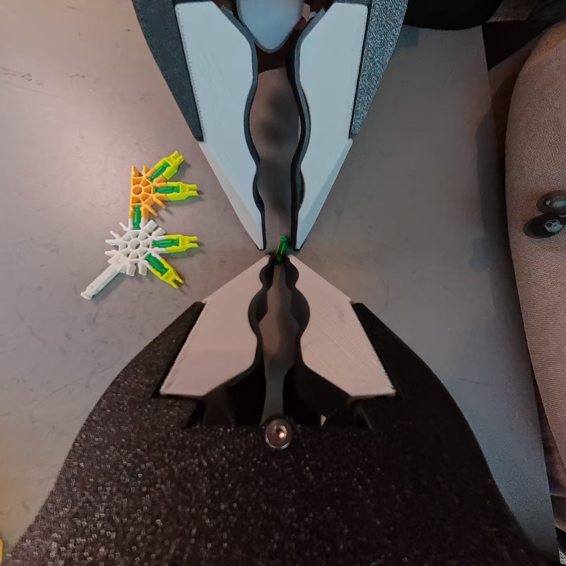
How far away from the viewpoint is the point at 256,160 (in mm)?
112

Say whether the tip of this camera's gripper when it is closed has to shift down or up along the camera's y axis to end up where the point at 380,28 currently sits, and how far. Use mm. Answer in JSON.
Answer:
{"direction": "up", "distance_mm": 80}

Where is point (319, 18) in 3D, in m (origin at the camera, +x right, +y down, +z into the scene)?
(0.013, -0.095, 0.085)

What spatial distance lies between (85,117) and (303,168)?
17.9 cm

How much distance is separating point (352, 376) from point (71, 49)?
0.304 m

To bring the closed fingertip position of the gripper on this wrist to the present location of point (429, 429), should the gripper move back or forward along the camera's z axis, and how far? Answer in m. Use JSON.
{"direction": "back", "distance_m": 0.096}

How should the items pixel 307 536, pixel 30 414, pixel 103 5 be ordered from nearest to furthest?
pixel 307 536 < pixel 30 414 < pixel 103 5

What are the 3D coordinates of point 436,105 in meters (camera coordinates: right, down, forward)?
(0.115, -0.133, 0.178)

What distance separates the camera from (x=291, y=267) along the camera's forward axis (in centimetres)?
12.6

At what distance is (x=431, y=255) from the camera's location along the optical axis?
156mm

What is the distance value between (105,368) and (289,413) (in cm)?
11.3

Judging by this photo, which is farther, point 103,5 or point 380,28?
point 103,5

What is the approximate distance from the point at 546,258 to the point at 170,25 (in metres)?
0.197

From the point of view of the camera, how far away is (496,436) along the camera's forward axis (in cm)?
13.5

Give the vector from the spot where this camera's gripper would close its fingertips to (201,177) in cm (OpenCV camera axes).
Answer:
(-5.7, -5.9, 1.4)

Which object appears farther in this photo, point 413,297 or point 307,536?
point 413,297

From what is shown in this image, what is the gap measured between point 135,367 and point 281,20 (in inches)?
5.71

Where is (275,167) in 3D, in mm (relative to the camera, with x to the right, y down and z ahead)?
(-5, -82, 168)

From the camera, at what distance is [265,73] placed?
183mm

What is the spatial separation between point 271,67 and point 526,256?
0.596ft

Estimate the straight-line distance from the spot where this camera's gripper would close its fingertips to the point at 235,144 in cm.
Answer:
7.0

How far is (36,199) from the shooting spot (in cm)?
16.2

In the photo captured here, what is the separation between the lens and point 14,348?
143mm

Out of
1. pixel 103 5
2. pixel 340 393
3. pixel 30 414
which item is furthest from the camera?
pixel 103 5

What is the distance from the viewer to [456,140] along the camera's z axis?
172 mm

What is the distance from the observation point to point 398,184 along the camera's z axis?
16.6 cm
